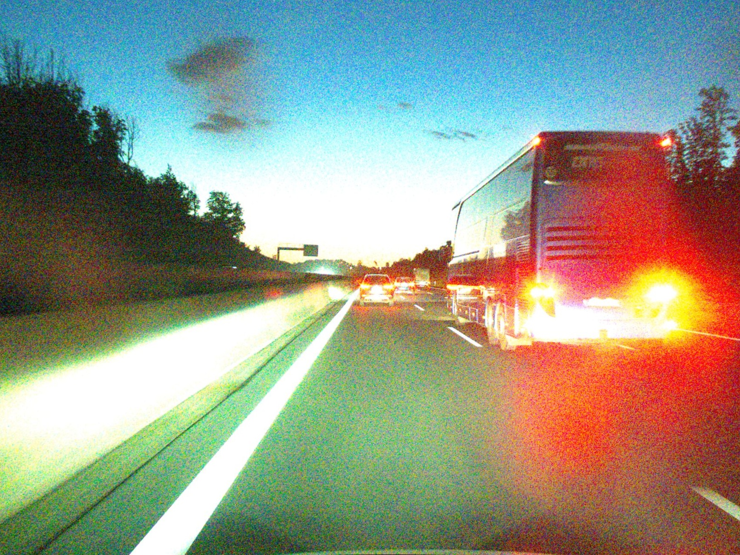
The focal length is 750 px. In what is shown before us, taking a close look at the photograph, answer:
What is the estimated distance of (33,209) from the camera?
72.3m

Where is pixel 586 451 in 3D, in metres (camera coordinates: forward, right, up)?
(6.52, 1.90, -1.46)

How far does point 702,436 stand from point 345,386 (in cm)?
458

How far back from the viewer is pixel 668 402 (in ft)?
29.9

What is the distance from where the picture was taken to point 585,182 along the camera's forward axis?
11828 mm

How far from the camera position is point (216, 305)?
39.6 ft

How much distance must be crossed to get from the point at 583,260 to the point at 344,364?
428 centimetres

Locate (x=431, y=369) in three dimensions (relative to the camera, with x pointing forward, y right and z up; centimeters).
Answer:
(1214, 99, -143)

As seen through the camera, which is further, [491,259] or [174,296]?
[491,259]

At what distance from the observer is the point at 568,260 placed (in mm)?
11831

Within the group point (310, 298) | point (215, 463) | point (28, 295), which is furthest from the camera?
point (310, 298)

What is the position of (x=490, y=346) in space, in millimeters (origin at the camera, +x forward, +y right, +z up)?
(16282, 2630, -1433)

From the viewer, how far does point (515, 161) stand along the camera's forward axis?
15.4 m

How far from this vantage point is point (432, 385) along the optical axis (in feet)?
33.9

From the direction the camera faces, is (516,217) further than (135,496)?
Yes

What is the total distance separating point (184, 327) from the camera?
10024 millimetres

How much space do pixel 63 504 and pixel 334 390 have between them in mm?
5080

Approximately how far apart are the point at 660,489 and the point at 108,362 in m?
4.89

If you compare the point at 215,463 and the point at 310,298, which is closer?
the point at 215,463

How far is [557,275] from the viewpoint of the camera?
1183 cm

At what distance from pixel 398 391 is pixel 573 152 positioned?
4827 millimetres

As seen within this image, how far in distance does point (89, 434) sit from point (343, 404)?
318 cm

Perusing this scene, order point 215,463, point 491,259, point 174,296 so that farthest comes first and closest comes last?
point 491,259, point 174,296, point 215,463
